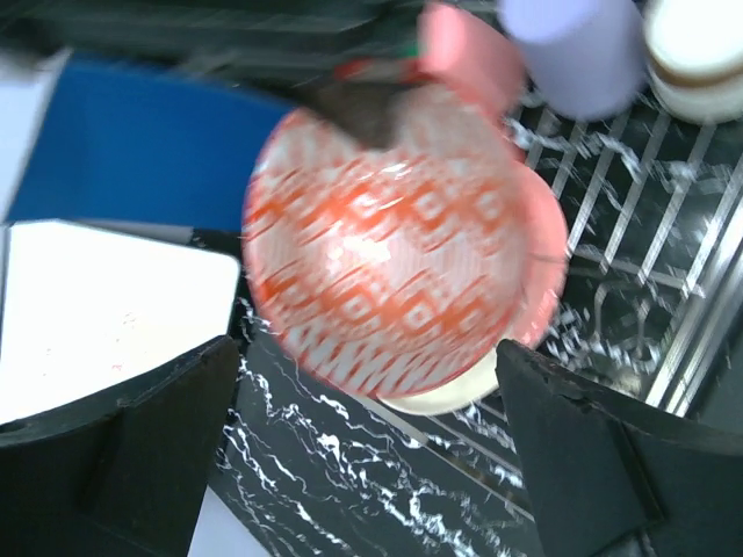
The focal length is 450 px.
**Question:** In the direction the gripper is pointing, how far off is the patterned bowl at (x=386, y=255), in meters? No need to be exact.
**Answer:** I'd say 0.06 meters.

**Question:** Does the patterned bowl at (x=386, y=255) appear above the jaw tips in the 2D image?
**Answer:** Yes.

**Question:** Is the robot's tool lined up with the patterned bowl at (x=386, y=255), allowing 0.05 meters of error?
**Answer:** Yes.

